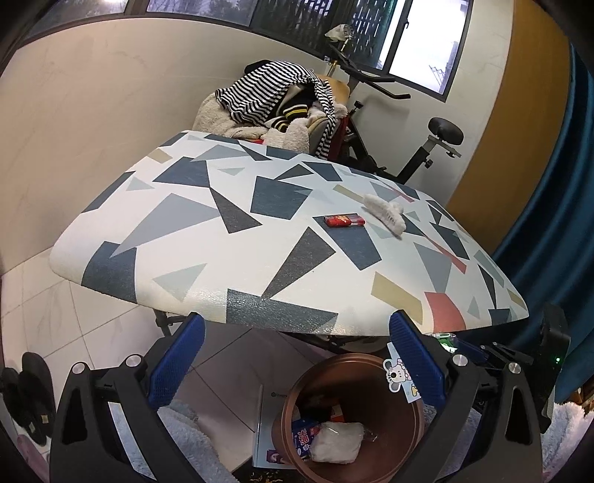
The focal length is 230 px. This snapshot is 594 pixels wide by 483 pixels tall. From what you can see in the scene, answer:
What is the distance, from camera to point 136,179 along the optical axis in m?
0.330

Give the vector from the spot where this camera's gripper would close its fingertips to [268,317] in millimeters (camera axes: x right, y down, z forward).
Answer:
(-27, 35, 87)

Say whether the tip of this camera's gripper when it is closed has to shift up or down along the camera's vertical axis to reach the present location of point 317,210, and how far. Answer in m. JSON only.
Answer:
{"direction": "up", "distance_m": 0.099}

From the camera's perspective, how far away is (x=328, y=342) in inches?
18.19

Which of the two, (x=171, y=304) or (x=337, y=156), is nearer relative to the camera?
(x=171, y=304)

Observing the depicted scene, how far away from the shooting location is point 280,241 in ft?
1.006

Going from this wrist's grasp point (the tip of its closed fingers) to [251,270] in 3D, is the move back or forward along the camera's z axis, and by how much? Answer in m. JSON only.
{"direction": "forward", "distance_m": 0.123}

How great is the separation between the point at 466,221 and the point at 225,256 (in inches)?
35.25

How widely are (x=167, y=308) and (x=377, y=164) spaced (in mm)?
1526

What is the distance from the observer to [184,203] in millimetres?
315

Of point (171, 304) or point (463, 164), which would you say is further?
point (463, 164)

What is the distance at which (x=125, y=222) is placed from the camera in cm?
24.8

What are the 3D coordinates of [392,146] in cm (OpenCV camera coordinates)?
(63.9, -66.2, 130.4)

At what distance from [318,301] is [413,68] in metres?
1.746

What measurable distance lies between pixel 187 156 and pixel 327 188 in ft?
1.075

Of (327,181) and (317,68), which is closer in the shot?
(327,181)

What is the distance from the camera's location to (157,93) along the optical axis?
2.309ft

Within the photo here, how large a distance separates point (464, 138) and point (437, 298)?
1273mm

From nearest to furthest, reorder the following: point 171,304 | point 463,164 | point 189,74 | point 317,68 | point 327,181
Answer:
point 171,304 → point 327,181 → point 189,74 → point 463,164 → point 317,68

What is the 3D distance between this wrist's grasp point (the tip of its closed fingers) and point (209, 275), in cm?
13.7

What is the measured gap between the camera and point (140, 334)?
0.562 m

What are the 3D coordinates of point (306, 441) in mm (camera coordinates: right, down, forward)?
(22, 408, 350)

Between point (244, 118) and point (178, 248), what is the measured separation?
82.9 centimetres

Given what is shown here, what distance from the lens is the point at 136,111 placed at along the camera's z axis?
2.240ft

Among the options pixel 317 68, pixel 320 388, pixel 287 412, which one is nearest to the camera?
pixel 287 412

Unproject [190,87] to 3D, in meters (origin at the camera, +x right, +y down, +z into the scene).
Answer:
(-0.497, -0.753, 0.804)

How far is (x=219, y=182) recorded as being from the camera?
39.3 centimetres
